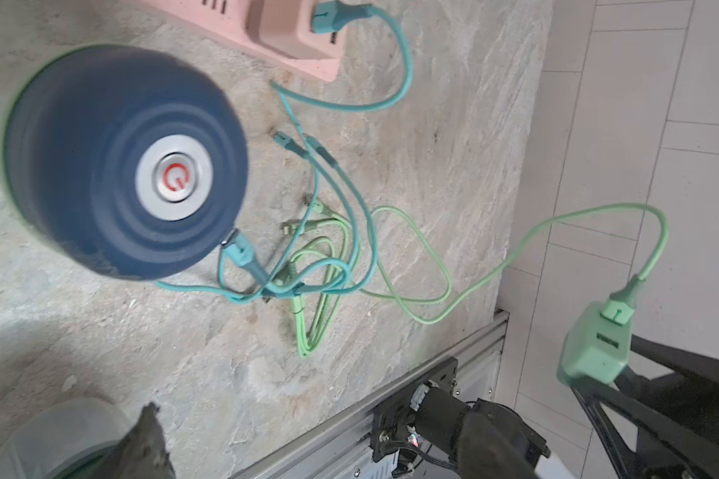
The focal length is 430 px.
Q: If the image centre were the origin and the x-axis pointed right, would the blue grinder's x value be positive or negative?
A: negative
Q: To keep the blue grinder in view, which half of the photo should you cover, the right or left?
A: right
